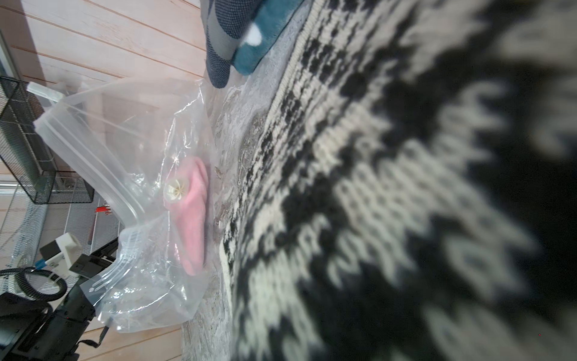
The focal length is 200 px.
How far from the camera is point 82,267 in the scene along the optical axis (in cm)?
34.6

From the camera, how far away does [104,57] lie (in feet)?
1.526

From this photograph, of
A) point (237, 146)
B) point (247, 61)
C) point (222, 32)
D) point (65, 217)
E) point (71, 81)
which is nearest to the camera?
point (222, 32)

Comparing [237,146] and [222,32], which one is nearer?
[222,32]

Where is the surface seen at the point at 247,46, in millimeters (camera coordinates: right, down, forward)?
(-33, -134, 220)

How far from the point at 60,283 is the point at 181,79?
47.1cm

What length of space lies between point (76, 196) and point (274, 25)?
0.838m

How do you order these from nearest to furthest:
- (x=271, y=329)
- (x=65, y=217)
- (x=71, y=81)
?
(x=271, y=329)
(x=71, y=81)
(x=65, y=217)

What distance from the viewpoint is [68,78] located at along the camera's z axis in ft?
1.592

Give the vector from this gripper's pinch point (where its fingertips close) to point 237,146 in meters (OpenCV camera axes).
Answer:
(-0.061, -0.096, 0.207)

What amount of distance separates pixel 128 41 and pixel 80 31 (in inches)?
3.24

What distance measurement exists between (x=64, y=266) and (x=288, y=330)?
0.486m

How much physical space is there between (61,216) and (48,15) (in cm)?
55.3

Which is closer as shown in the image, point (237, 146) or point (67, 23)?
point (237, 146)

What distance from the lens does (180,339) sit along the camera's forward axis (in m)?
0.666

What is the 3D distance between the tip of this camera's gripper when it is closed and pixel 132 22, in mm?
569

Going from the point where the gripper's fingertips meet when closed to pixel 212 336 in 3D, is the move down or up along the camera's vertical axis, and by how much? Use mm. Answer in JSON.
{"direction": "down", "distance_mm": 232}

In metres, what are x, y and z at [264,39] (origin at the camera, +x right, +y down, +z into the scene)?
(-0.014, -0.135, 0.211)

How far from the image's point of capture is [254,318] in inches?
2.85

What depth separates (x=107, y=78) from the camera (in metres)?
0.502

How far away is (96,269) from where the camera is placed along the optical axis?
0.353 meters

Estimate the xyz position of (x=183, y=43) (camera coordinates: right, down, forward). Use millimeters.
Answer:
(-220, -293, 470)

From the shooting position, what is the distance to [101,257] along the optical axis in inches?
14.44

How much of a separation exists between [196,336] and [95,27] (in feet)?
2.226

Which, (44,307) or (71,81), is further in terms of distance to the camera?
(71,81)

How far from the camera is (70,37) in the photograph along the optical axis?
0.422 metres
